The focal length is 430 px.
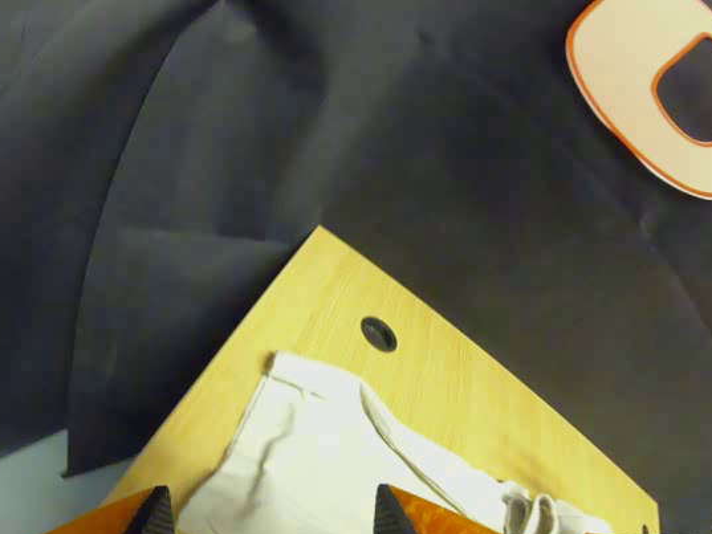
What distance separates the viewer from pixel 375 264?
1.676 feet

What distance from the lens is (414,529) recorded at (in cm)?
10.3

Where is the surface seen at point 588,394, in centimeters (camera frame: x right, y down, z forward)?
(34.7, 18.9, 52.7)

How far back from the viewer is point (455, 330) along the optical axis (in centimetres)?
52.9

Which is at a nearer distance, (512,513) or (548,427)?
(512,513)

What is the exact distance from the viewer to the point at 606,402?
1.721 feet

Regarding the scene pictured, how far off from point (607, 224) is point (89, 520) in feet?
1.647

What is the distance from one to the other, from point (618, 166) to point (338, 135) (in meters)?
0.291

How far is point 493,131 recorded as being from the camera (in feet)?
1.302

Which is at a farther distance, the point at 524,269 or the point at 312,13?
the point at 524,269

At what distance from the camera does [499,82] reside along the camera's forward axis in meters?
0.363

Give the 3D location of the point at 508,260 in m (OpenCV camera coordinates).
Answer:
(0.176, -0.013, 0.468)

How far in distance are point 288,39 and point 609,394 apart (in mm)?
633

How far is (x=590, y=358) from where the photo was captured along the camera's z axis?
50.0 cm

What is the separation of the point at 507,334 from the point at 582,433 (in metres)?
0.265

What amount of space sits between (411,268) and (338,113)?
0.216m

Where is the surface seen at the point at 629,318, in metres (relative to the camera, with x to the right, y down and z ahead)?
(0.350, 0.056, 0.455)

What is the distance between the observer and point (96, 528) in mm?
81

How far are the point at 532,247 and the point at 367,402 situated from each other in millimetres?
277

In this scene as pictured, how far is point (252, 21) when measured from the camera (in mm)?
319
